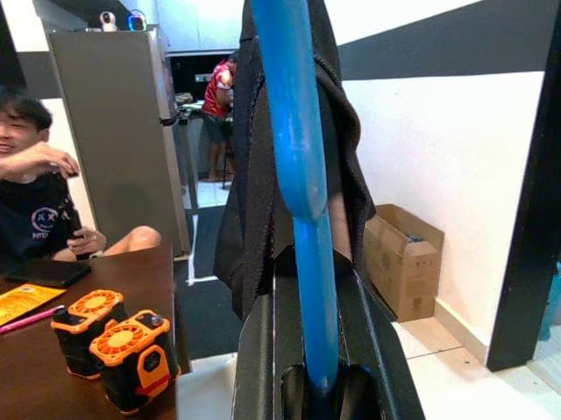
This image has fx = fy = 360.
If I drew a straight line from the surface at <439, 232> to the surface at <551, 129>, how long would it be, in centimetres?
55.0 cm
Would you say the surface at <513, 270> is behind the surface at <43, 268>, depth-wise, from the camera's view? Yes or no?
yes
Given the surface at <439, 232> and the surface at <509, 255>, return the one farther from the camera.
the surface at <439, 232>
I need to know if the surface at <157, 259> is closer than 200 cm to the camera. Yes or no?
yes
